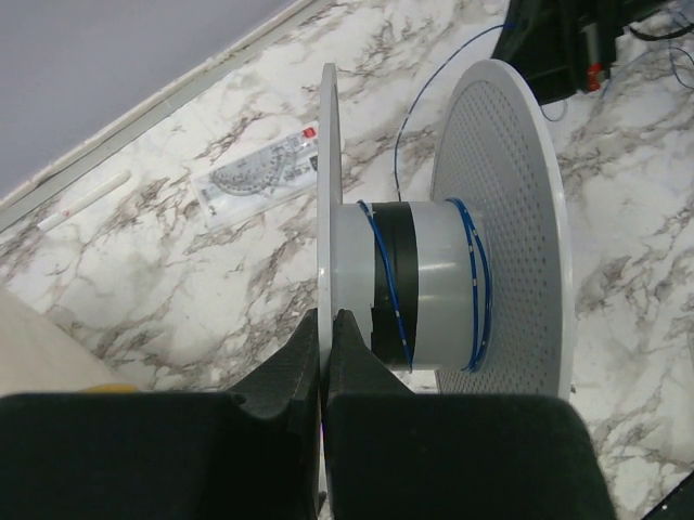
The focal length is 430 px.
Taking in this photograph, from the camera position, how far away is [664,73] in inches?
21.29

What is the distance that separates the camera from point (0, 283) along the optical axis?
0.506 m

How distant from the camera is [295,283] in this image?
499mm

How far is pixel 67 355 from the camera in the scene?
1.188 feet

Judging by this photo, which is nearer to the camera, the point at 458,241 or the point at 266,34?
the point at 458,241

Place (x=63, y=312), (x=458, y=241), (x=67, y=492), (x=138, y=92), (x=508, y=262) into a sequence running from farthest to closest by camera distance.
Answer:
(x=138, y=92)
(x=63, y=312)
(x=458, y=241)
(x=508, y=262)
(x=67, y=492)

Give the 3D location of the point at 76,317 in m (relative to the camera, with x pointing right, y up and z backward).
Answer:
(-0.323, -0.062, -0.496)

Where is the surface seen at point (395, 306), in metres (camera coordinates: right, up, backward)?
(0.018, -0.016, -0.167)

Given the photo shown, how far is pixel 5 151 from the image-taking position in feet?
1.599

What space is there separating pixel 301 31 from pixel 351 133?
164mm

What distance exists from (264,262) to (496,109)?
388 millimetres

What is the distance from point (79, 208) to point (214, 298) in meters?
0.207

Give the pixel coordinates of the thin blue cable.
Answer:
(475,271)

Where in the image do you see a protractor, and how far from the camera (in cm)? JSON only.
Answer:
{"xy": [255, 179], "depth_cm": 52.2}

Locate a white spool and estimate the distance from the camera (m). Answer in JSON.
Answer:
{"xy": [439, 276], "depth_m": 0.166}

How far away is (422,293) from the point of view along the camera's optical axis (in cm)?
16.6

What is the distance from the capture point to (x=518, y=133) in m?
0.137

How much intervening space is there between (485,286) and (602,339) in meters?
0.400

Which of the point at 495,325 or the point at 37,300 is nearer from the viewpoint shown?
the point at 495,325

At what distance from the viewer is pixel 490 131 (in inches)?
6.23
